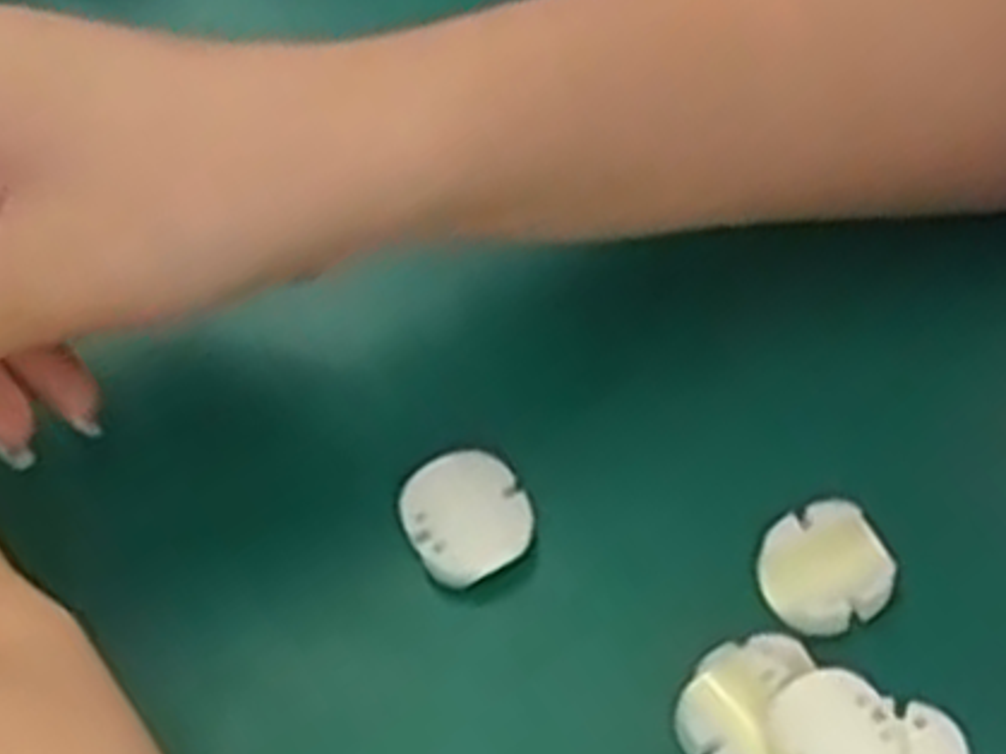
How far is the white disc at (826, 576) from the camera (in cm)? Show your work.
Endpoints: (755, 568), (897, 568)
Physical size ≈ 3.0 cm
Size in pixels = 897 - 755 = 142 px
Focal length ≈ 1690 px
Depth = focal length · physical size / size in pixels = 1690 · 3.0 / 142 = 35.7 cm
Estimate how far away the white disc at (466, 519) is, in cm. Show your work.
Endpoints: (432, 458), (500, 572)
Physical size ≈ 2.8 cm
Size in pixels = √((500 - 432)² + (572 - 458)²) = 133 px
Depth = focal length · physical size / size in pixels = 1690 · 2.8 / 133 = 35.6 cm
